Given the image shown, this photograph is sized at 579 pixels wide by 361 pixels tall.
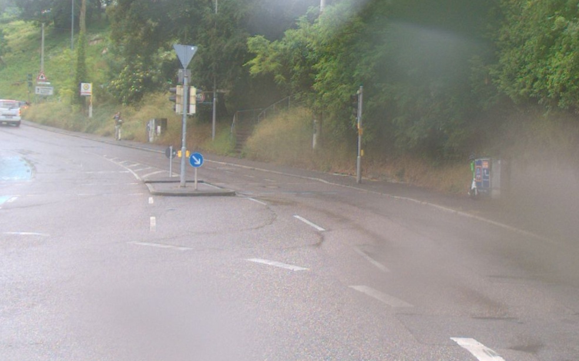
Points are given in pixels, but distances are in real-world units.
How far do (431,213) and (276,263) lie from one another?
1017 centimetres

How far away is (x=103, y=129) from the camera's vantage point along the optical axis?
67.3 m

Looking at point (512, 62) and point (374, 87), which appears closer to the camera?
point (512, 62)

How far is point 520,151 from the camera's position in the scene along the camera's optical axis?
25474mm

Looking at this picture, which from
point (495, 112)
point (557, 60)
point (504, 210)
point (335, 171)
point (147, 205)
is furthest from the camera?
point (335, 171)

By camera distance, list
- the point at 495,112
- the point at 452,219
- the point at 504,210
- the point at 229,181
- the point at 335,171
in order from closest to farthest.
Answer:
the point at 452,219 → the point at 504,210 → the point at 495,112 → the point at 229,181 → the point at 335,171

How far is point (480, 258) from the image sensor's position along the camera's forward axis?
14.4 m

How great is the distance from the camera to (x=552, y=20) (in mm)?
21016

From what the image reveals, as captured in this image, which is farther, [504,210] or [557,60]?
[504,210]

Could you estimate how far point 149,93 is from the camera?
68.6m

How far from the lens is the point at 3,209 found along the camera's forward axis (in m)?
23.8

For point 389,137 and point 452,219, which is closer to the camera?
point 452,219

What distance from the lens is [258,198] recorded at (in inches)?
1050

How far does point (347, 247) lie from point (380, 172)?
67.4 feet

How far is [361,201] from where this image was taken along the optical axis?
26.6 m

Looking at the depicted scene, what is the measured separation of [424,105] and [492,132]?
4.25m

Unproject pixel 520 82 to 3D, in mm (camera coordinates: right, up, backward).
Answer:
(5342, 2168, -21647)

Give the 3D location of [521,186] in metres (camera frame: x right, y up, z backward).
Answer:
(6.35, -0.15, -25.69)

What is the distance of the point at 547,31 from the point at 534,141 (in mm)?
4844

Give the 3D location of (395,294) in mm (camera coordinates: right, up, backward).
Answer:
(1189, -1222, -10640)

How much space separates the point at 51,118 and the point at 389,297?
229ft

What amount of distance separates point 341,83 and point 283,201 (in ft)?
37.9

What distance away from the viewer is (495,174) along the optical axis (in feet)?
87.8
